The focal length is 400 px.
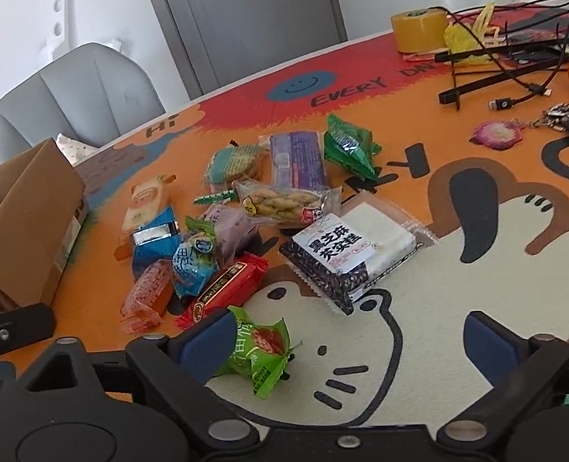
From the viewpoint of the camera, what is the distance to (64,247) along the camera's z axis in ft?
1.24

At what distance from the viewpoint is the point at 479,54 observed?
42.2 centimetres

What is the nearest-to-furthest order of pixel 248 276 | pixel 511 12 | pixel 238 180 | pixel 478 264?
pixel 478 264 → pixel 248 276 → pixel 238 180 → pixel 511 12

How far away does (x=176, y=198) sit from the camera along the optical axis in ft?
1.31

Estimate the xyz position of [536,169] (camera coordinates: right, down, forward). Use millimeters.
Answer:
(191, -47, 263)

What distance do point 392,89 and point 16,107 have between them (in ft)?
3.14

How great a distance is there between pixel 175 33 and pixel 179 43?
0.06 m

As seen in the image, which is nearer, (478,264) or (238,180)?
(478,264)

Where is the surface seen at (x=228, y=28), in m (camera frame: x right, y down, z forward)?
(-0.309, -1.000, 1.832)

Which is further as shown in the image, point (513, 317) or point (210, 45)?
point (210, 45)

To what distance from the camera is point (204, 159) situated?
0.45 metres

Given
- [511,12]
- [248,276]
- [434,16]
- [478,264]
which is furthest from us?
[511,12]

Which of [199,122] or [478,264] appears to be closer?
[478,264]

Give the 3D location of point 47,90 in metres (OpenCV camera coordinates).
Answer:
(-0.667, -0.369, 0.920)

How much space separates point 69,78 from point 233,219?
94.3 cm

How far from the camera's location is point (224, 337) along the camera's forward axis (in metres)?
0.12

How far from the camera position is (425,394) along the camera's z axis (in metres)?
0.18

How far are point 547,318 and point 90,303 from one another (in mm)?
342

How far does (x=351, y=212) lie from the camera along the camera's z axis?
0.825ft

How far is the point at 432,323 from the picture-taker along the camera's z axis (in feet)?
0.68

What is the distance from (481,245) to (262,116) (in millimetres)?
332

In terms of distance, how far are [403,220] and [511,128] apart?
16.8 cm

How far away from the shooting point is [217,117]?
536 mm
